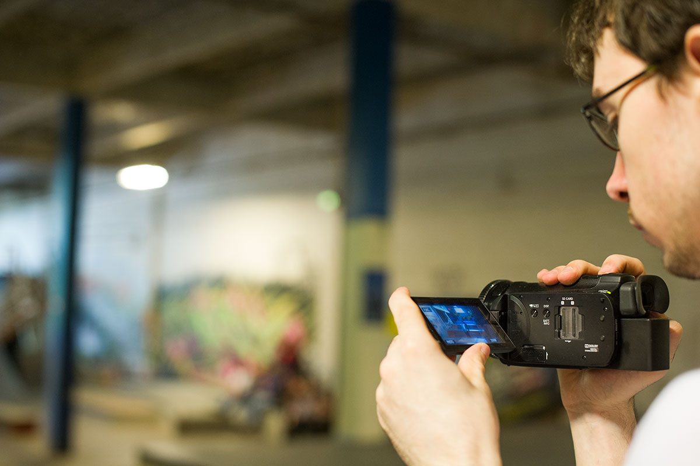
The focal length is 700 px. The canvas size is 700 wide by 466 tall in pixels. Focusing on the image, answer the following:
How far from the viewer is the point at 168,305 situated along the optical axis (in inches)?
442

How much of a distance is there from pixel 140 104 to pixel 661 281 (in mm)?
7184

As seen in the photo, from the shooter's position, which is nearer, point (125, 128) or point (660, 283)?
point (660, 283)

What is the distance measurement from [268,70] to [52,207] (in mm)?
2692

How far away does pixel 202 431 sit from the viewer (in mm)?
7855

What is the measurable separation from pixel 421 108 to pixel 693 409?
7745 mm

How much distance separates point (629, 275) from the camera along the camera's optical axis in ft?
2.95

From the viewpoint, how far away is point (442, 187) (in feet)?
27.4

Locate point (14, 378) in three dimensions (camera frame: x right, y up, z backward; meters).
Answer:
(-3.67, -1.58, -7.67)

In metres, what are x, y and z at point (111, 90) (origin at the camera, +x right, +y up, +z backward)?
(-2.36, 1.40, -6.93)

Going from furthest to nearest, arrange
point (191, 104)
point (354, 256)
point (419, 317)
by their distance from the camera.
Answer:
point (191, 104) > point (354, 256) > point (419, 317)

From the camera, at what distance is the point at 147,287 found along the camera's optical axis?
1098 centimetres

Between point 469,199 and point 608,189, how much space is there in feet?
24.0

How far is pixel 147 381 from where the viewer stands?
10.1m

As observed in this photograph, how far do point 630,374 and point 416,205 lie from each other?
25.4 ft

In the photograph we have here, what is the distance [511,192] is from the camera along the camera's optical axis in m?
7.62

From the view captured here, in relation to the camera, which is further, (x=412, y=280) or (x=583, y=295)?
(x=412, y=280)

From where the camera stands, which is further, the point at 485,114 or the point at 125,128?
the point at 125,128

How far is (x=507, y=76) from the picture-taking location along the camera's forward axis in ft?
24.0

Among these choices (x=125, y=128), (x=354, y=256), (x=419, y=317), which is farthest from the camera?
(x=125, y=128)

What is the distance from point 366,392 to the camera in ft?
14.9

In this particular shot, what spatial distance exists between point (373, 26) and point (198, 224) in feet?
24.1

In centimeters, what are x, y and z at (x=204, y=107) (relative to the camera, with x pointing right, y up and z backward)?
(-168, 145, -810)
